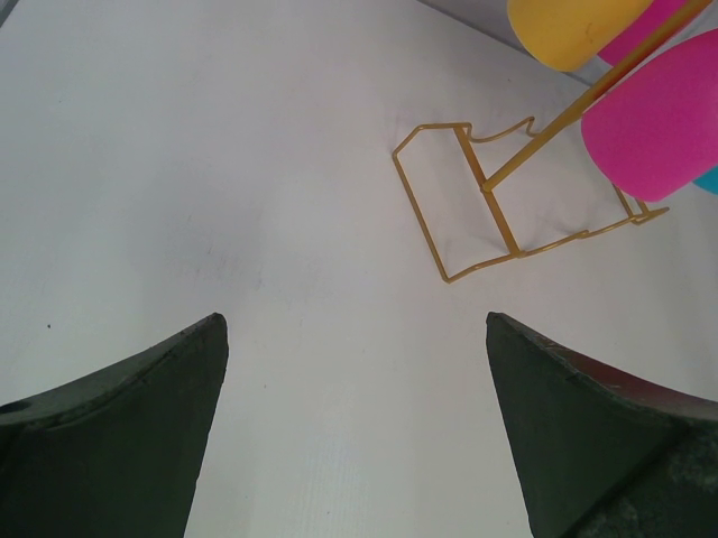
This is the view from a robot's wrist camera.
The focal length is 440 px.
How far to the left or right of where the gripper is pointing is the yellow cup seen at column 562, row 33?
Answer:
Should be 14.4 cm to the right.
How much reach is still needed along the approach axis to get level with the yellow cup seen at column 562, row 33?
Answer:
About 23.9 cm along the axis.
